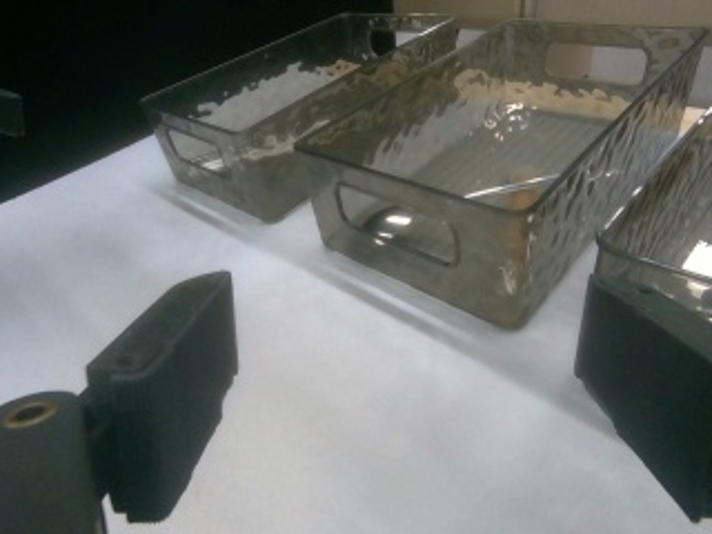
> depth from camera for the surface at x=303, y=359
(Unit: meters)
0.262 m
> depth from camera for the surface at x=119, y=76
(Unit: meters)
0.580 m
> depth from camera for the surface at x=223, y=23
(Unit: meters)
0.633 m
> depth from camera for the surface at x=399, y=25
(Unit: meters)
0.496 m
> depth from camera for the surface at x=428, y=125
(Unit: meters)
0.384 m
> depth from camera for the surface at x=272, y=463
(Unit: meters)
0.218 m
